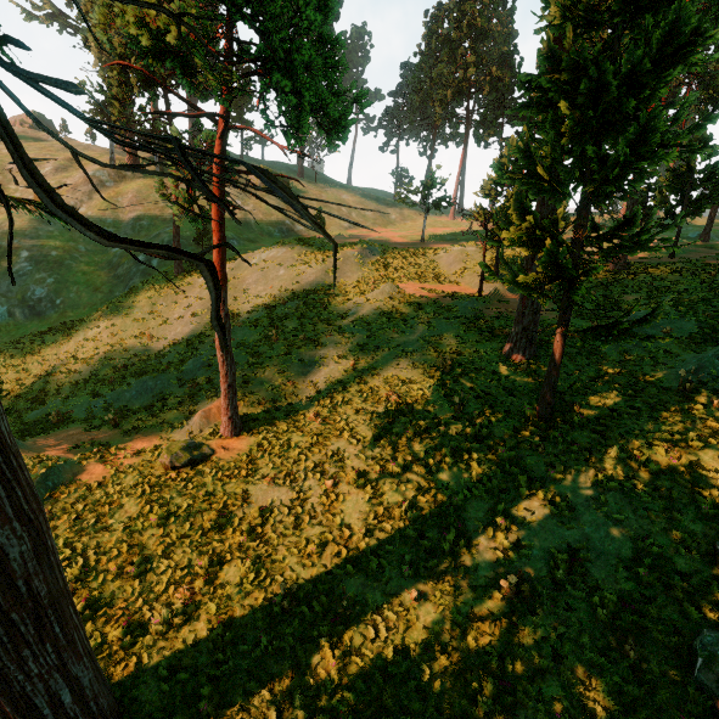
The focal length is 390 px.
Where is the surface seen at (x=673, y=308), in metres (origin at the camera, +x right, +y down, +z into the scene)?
(14.03, -2.28, 17.54)

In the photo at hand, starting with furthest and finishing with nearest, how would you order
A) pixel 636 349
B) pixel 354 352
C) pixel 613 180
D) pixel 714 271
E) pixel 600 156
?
pixel 714 271, pixel 354 352, pixel 636 349, pixel 613 180, pixel 600 156

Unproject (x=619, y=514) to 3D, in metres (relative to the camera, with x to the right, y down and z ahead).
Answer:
(6.29, 3.74, 9.42)

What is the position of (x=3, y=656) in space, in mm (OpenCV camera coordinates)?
(-5304, 4417, 5703)

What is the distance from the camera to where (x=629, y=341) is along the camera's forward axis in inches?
425

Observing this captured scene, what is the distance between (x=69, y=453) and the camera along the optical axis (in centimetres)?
1578

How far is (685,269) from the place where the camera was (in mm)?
25089

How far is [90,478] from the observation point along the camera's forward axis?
14164 millimetres

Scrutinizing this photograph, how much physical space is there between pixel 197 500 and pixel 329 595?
5.99 m

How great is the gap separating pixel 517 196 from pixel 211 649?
13.7 meters

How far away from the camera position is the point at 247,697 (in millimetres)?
8107

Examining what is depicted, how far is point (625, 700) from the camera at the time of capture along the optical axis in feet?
21.0

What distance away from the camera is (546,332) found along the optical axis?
18.9 meters

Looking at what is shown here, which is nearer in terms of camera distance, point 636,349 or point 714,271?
point 636,349

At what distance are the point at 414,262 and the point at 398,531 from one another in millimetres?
26053

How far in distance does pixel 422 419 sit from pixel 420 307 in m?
10.1

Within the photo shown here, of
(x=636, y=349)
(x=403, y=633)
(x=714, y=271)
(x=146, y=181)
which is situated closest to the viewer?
(x=403, y=633)

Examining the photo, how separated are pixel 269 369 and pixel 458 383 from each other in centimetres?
945

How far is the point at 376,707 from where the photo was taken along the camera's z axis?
24.4ft

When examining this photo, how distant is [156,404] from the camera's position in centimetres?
1955

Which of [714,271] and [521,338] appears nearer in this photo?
[521,338]

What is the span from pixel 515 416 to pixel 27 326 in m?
37.1

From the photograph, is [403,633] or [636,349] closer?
[403,633]
